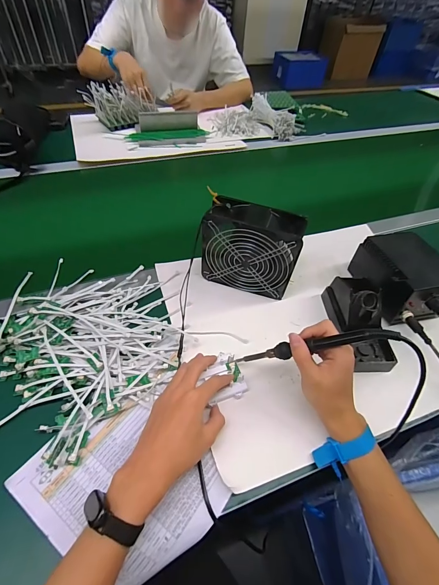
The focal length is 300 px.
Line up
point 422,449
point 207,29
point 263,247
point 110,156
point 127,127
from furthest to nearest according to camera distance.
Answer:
point 207,29 → point 127,127 → point 110,156 → point 422,449 → point 263,247

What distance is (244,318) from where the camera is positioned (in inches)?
19.88

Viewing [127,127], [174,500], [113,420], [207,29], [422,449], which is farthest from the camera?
[207,29]

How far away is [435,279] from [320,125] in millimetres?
770

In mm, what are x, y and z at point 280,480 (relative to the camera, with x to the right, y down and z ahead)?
(72, 222, 354)

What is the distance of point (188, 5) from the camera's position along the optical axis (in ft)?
2.861

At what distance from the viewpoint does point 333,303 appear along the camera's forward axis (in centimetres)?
51.1

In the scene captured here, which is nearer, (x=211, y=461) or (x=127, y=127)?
(x=211, y=461)

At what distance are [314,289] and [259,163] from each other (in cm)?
66.1

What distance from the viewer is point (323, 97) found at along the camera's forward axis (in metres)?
1.194

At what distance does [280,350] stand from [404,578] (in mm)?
263

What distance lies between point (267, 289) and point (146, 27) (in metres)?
1.073

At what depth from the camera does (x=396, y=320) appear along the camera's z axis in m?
0.497

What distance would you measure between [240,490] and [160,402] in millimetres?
133

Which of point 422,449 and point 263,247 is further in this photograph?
point 422,449

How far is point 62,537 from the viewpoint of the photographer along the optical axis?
0.309 m

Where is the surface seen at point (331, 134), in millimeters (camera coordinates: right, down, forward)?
(363, -512, 971)

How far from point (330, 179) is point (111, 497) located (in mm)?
1033

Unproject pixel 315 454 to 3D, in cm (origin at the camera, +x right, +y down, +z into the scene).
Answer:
(11.8, 20.0, 37.0)

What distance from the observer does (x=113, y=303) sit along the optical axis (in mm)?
480

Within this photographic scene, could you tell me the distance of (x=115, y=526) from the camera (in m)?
0.272

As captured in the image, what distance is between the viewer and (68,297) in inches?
19.12

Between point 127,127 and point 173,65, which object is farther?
point 173,65
